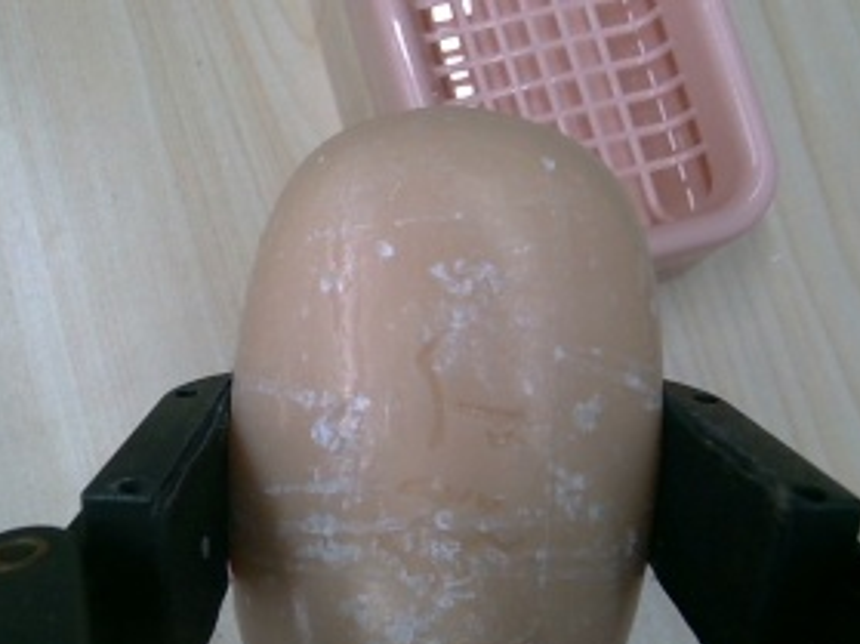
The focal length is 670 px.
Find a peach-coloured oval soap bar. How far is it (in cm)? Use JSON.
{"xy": [445, 442], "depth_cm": 7.1}
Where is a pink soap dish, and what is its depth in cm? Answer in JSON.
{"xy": [621, 69], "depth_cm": 17.4}
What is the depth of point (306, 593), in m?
0.07
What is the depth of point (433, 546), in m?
0.07
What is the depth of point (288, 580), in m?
0.08
